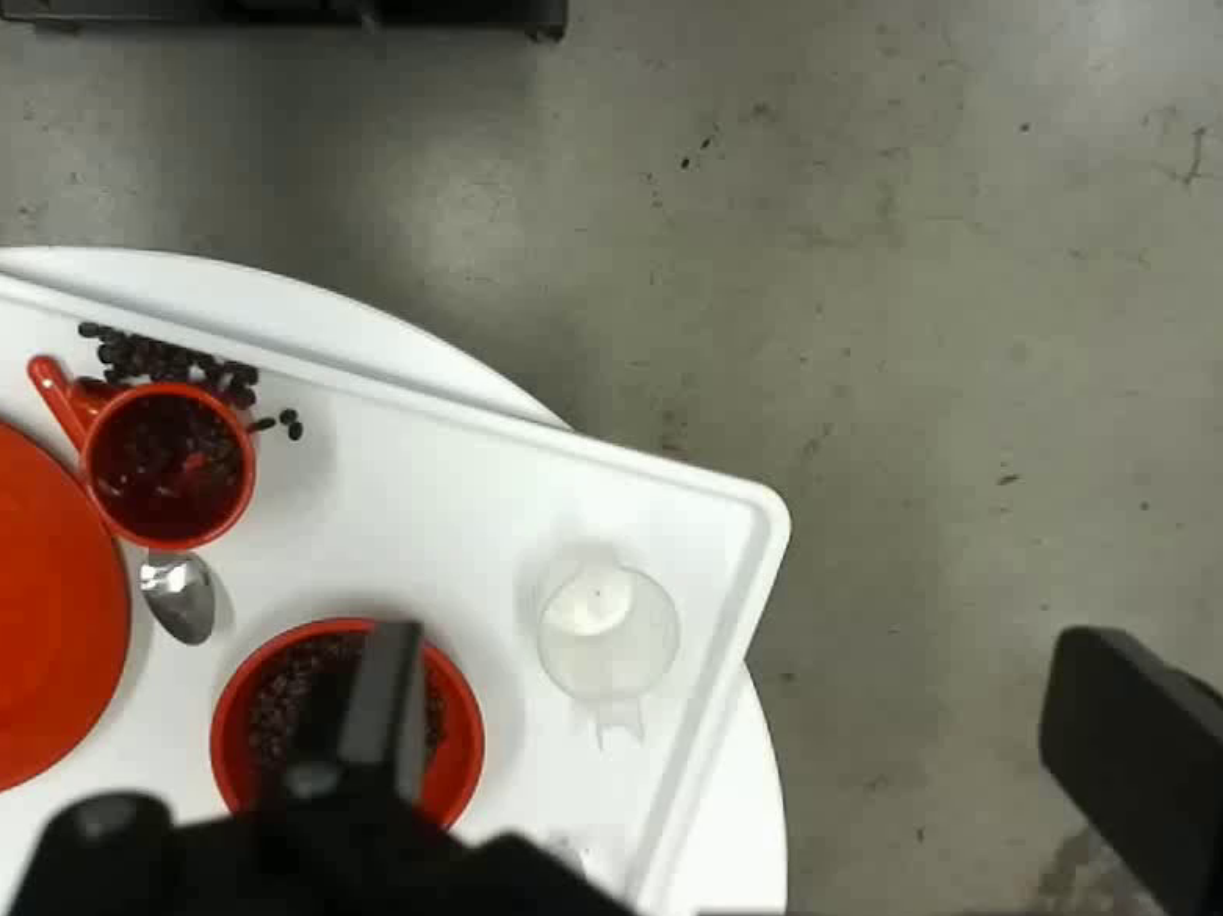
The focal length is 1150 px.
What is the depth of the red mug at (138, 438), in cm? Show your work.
Physical span ≈ 8.3 cm
Endpoints: (119, 535), (149, 383)
Span in the image = sqrt((149 - 119)^2 + (535 - 383)^2) = 155 px
Distance = focal length * physical span / span in the image = 1150 * 8.3 / 155 = 61.6 cm
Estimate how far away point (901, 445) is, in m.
1.526
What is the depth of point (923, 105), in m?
1.422
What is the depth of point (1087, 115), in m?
1.437
